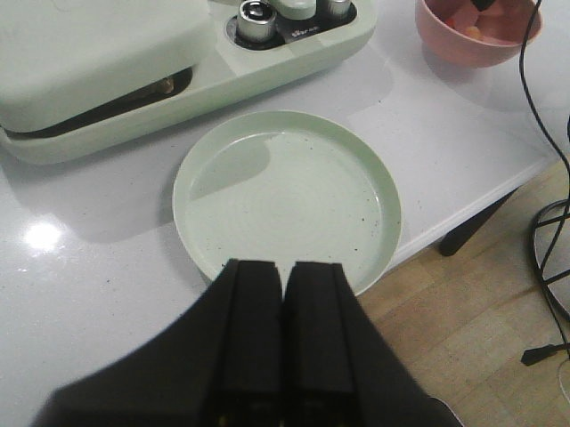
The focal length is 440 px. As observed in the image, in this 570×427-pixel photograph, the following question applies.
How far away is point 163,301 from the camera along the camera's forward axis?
315 millimetres

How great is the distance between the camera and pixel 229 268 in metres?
0.109

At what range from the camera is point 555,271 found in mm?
1257

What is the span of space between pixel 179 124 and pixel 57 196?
118 millimetres

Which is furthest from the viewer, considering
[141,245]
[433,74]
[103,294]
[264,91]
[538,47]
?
[538,47]

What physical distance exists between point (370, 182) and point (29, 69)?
270 mm

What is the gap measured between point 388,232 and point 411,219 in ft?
0.109

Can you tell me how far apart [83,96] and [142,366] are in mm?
268

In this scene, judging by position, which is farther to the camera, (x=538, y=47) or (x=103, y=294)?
(x=538, y=47)

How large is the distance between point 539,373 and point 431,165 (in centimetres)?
97.3

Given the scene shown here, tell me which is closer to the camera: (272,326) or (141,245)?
(272,326)

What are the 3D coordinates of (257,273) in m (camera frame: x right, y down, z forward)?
(-0.007, 0.020, 0.108)

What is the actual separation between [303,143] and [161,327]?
19.9cm

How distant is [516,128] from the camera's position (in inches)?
18.10

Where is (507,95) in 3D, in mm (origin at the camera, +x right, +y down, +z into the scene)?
(244, -108, 484)

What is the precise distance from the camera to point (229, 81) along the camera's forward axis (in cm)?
36.0

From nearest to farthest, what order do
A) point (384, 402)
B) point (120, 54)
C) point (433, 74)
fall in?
point (384, 402) → point (120, 54) → point (433, 74)

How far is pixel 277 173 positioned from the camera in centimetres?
38.1

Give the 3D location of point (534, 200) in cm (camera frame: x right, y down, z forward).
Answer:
(78.2, 2.2, 138.4)

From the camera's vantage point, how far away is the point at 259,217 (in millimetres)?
357

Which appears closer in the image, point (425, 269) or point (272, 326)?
point (272, 326)

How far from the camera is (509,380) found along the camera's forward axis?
3.555ft

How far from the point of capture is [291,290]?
0.343ft
